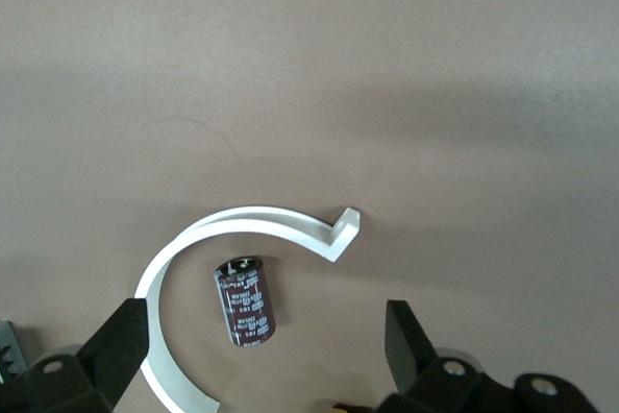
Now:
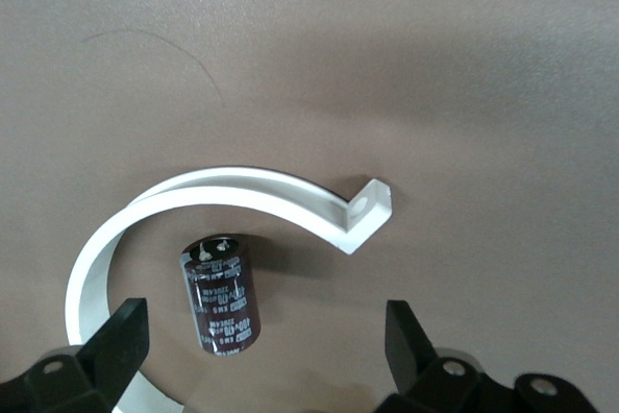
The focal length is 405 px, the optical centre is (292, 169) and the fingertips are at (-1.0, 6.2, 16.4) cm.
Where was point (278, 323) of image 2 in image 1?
[290, 323]
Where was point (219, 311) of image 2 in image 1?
[244, 310]
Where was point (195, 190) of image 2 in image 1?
[220, 223]
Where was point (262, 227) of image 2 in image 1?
[272, 249]
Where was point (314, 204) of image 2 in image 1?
[306, 228]
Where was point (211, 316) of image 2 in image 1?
[238, 315]
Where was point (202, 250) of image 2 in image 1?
[230, 268]
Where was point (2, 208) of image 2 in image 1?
[82, 248]
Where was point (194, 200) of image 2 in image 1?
[222, 230]
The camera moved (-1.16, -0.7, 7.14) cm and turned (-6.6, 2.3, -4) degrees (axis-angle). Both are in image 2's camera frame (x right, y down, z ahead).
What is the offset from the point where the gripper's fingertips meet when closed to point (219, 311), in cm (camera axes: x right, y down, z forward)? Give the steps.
Match in image 1: (244, 310)
Lens distortion: small
With the camera's turn undone = (244, 310) rotated by (6.6, -2.3, 4) degrees = (221, 256)
Shift in y = 256 - 311 = -55 px
Pixels from centre = 256 - 169 = 87 px
Depth = (focal length * move down - pixels from centre * move ahead) / shift = (405 * (-0.7) - 87 * 7.14) / (-55) = (-283.5 - 621.18) / (-55) = -904.68 / (-55) = 16.4 cm
Right of the camera = (x - centre x) * depth / focal length = (219 - 292) * 16.4 / 405 = -3.0 cm
Down from the camera = (y - centre y) * depth / focal length = (311 - 169) * 16.4 / 405 = 5.8 cm
From the fingertips = (right, down, depth) - fingertips = (-3.0, 5.8, 16.4) - (-1.0, 6.2, 16.4) = (-2.0, -0.4, 0.0) cm
Between the fingers? yes
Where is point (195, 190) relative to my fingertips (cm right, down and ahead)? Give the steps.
Match in image 1: (220, 223)
Lens distortion: small
With the camera's turn undone = (220, 223) rotated by (6.6, -2.3, 4) degrees = (202, 171)
Shift in y = 171 - 190 = -19 px
Pixels from centre = 171 - 169 = 2 px
Depth = (focal length * move down - pixels from centre * move ahead) / shift = (405 * (-0.7) - 2 * 7.14) / (-19) = (-283.5 - 14.28) / (-19) = -297.78 / (-19) = 15.7 cm
Right of the camera = (x - centre x) * depth / focal length = (195 - 292) * 15.7 / 405 = -3.8 cm
Down from the camera = (y - centre y) * depth / focal length = (190 - 169) * 15.7 / 405 = 0.8 cm
From the fingertips = (right, down, depth) - fingertips = (-3.8, 0.8, 15.7) - (-1.0, 6.2, 16.4) = (-2.8, -5.4, -0.7) cm
Between the fingers? no
